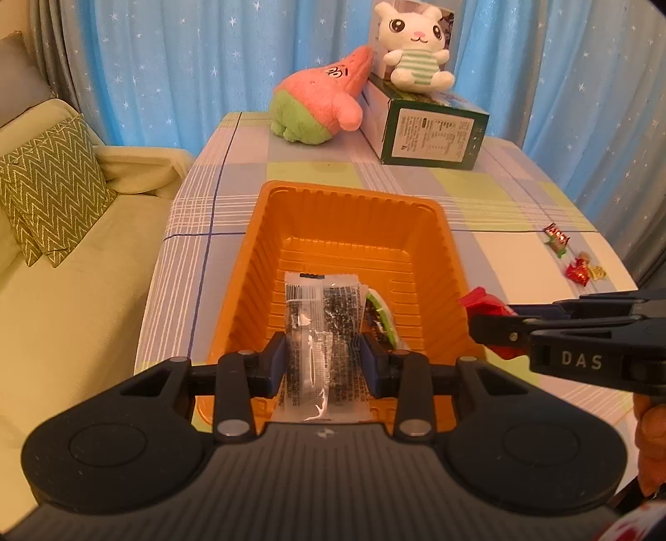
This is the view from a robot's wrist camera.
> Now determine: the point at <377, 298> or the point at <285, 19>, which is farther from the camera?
The point at <285, 19>
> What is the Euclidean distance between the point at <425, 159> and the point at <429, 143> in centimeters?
Approximately 3 cm
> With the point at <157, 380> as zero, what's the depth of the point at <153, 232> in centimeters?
Approximately 77 cm
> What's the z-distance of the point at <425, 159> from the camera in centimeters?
Approximately 53 cm
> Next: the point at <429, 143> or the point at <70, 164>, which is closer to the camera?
The point at <429, 143>
